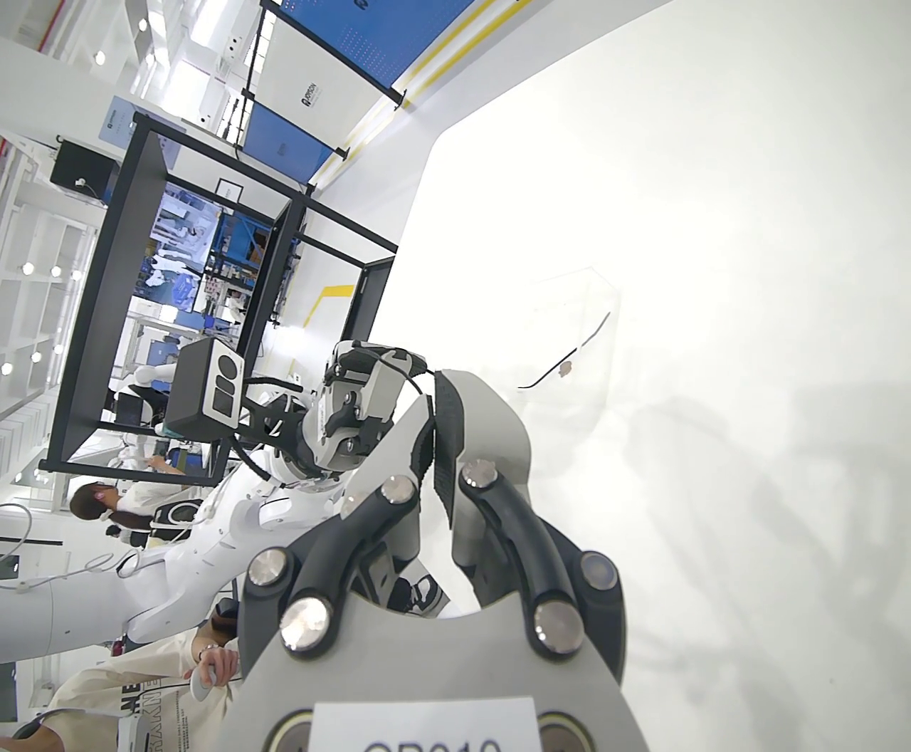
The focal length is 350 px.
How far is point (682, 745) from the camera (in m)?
0.169
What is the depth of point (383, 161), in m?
2.746
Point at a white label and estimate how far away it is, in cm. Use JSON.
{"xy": [504, 724], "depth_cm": 4.6}
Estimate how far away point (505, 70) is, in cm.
166.3
